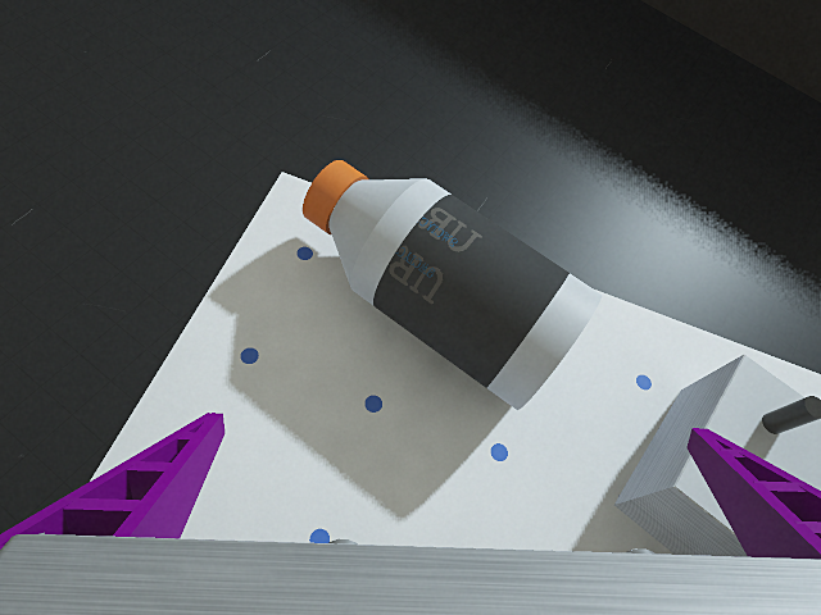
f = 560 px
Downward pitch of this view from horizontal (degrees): 61
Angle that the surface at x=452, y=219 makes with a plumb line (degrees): 81
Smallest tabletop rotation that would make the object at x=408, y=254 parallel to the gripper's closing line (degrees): 34
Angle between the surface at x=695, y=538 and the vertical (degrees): 0
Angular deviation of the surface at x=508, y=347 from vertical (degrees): 40
